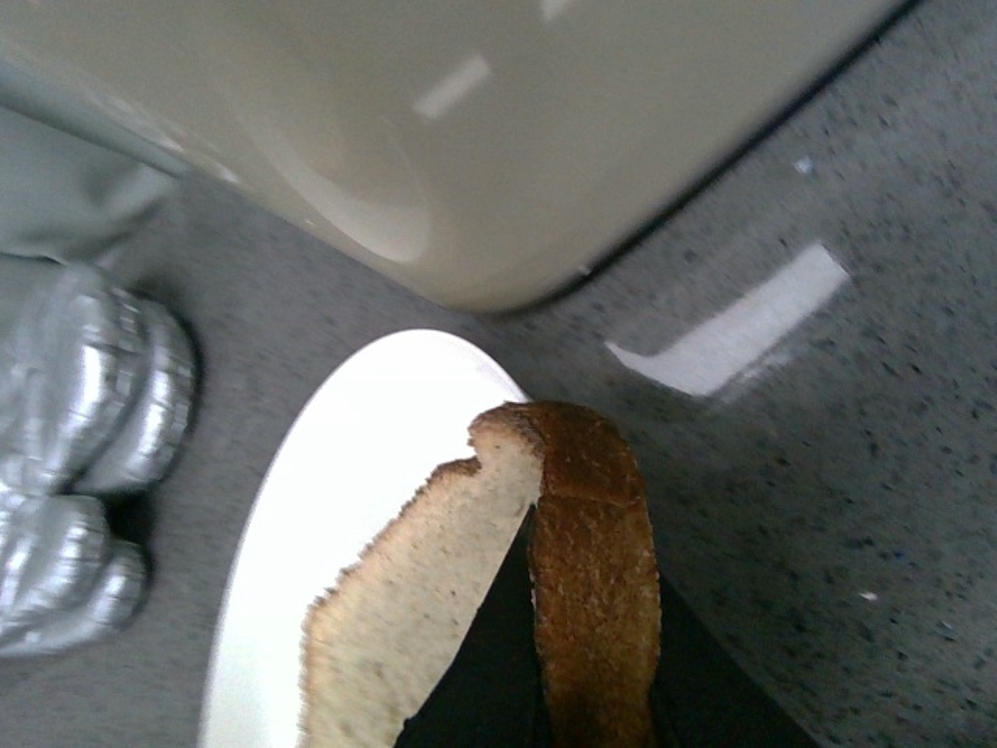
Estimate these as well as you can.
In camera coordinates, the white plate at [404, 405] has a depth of 212 mm.
